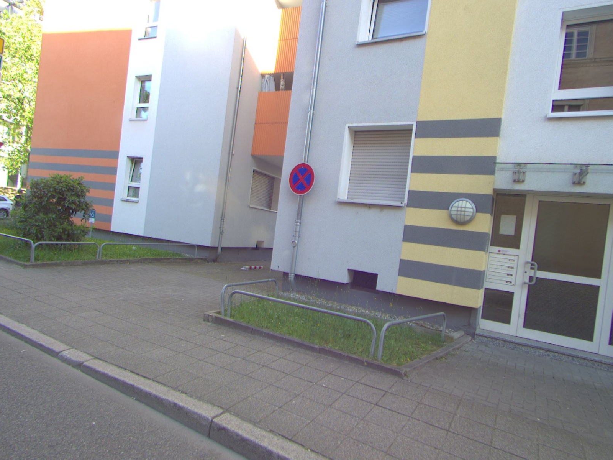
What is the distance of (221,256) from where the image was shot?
41.4 ft

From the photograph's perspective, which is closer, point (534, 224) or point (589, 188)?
point (589, 188)

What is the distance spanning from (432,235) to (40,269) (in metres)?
7.90

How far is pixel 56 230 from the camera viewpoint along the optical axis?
908 centimetres

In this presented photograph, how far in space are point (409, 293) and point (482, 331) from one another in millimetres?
1225

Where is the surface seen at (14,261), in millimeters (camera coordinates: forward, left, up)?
(8128, 6314, -653)

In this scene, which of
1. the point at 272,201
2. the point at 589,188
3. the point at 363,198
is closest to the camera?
the point at 589,188

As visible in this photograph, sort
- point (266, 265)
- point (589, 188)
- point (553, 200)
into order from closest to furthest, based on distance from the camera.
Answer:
point (589, 188)
point (553, 200)
point (266, 265)

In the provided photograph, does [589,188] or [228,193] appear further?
[228,193]

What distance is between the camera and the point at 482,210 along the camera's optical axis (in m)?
5.74

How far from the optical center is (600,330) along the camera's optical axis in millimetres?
5296

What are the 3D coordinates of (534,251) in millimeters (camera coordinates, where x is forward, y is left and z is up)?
(5769, -3465, -314)

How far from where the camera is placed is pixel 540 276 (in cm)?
568

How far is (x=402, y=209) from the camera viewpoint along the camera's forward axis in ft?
20.9

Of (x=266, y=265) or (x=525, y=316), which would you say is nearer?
(x=525, y=316)

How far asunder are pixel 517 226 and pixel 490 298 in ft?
3.83

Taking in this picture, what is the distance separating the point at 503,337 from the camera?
5698 millimetres

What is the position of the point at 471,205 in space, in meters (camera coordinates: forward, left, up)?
(5.79, -2.51, 0.36)

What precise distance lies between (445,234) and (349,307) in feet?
6.77

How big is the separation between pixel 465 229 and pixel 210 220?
322 inches

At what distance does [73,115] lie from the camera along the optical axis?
14899 millimetres

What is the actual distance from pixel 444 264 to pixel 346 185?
2.26m

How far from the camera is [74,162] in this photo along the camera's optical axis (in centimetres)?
1478
